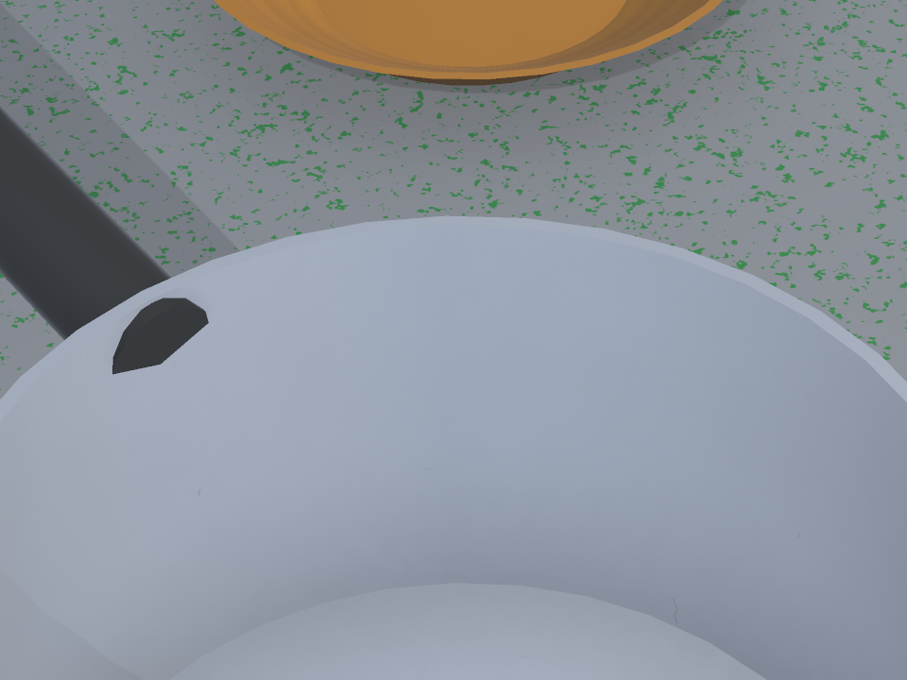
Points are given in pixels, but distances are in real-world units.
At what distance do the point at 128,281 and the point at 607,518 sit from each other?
0.111 meters

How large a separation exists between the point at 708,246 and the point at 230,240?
0.387ft

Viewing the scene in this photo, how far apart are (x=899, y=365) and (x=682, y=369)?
0.404 ft

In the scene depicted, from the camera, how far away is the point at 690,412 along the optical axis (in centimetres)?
45.5

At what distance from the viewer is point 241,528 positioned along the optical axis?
47.4 centimetres

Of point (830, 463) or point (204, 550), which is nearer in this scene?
point (830, 463)

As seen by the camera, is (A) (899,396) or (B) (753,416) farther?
(B) (753,416)

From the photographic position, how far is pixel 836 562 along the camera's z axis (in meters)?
0.444

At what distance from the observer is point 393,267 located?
1.474ft

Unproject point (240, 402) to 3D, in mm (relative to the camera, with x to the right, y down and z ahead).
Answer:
(-40, 12, 456)

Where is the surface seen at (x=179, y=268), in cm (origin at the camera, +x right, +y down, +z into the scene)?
(-6.7, -1.7, 59.0)

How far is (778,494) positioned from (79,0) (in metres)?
0.313

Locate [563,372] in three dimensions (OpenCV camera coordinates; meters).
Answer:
(0.021, 0.006, 0.463)

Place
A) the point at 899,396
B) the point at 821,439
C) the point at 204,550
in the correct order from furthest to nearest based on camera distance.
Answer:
the point at 204,550
the point at 821,439
the point at 899,396

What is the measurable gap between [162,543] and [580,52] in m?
0.234

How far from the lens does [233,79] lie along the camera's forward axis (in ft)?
2.141

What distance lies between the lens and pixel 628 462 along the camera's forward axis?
0.471m

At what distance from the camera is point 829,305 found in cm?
57.5

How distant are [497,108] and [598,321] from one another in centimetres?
19.7

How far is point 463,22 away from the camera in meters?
0.665

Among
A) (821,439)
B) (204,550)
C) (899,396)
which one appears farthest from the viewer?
(204,550)

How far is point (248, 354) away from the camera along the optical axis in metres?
0.450
